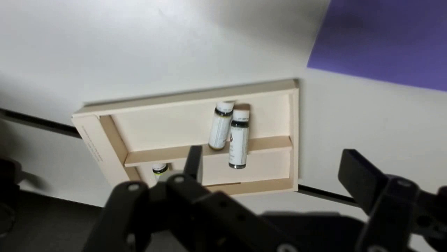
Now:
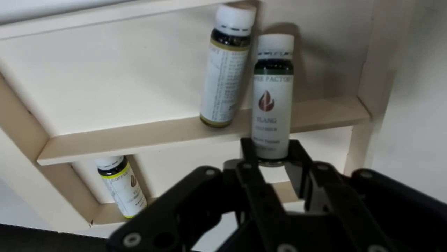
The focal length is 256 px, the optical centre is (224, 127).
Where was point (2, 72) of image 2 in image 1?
[114, 121]
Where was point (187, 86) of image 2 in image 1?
[202, 129]
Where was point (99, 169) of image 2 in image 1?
[153, 169]
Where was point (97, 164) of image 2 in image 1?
[153, 167]
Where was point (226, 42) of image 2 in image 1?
[221, 114]
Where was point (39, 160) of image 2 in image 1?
[125, 164]
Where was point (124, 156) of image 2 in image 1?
[166, 164]
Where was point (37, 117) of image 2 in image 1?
[124, 141]
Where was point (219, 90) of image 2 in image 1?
[217, 133]
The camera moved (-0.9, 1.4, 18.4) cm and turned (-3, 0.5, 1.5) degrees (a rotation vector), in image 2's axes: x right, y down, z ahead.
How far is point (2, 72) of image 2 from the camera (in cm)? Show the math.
Same point in image 1: (114, 121)
Lens distortion: small
Corrected for the turn = (114, 121) rotated by (3, -0.5, -1.5) degrees = (111, 110)
Shift in x = 111 - 2 = 109 px
Pixels from centre = 111 - 224 = -113 px
Depth = (focal length * move right - pixels from centre * move ahead) / shift = (256 * (-0.9) - (-113) * 18.4) / 109 = (-230.4 - (-2079.2)) / 109 = 1848.8 / 109 = 17.0 cm
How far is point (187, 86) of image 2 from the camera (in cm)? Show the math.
Same point in image 1: (202, 129)
Lens distortion: small
Corrected for the turn = (202, 129) rotated by (3, -0.5, -1.5) degrees = (200, 116)
Shift in y = 116 - 86 = 30 px
Pixels from centre = 116 - 127 = -11 px
Depth = (focal length * move down - pixels from centre * move ahead) / shift = (256 * 1.4 - (-11) * 18.4) / 30 = (358.4 - (-202.4)) / 30 = 560.8 / 30 = 18.7 cm
